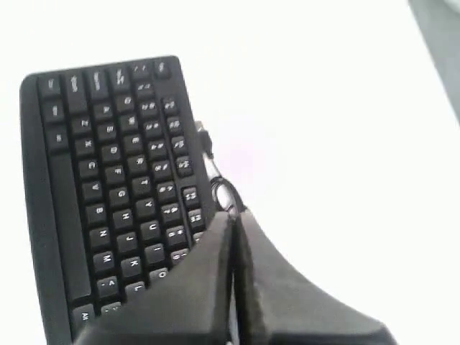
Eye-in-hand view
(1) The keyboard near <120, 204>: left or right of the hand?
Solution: Left!
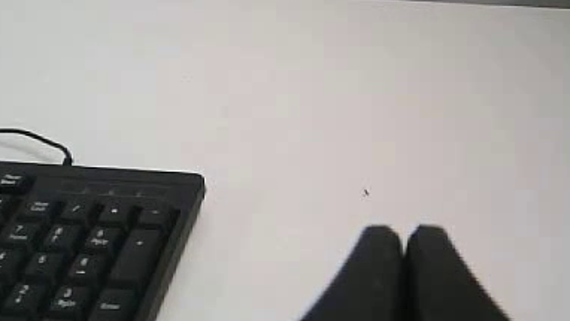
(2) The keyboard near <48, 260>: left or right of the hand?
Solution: Left!
